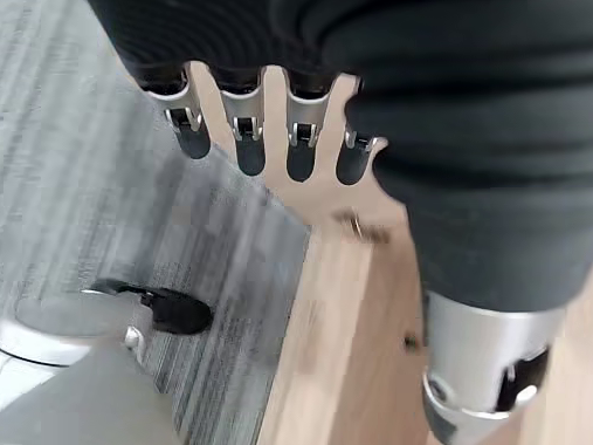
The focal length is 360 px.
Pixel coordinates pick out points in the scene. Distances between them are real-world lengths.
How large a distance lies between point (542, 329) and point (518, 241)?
21mm

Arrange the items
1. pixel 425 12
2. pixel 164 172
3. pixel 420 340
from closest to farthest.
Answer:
pixel 425 12, pixel 164 172, pixel 420 340

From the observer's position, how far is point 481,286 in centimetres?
6.4

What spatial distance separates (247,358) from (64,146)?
1.425 ft

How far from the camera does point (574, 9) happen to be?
0.143ft

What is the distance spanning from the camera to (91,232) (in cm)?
53.3

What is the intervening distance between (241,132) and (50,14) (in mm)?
562

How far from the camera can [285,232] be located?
2.194 ft

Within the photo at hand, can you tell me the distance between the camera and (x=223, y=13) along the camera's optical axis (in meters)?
0.069

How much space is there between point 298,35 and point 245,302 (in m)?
0.586

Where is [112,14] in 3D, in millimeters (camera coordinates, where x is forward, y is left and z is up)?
(77, 37, 41)

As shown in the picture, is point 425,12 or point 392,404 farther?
point 392,404

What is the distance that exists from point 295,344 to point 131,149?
0.426m

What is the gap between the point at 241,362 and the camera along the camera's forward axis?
603 mm

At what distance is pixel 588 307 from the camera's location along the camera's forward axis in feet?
0.961

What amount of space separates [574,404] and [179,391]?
1.649 feet

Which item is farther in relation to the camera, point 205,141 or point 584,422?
point 584,422

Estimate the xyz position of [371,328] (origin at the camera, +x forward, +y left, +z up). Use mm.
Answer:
(640, -132, -188)

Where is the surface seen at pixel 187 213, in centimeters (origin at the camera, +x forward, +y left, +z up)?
(59.7, 17.8, 1.4)

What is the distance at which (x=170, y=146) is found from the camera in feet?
1.965

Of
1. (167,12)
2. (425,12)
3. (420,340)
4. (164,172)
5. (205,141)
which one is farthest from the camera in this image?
(420,340)

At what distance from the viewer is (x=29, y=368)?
0.257 meters

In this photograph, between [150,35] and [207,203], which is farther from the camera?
[207,203]
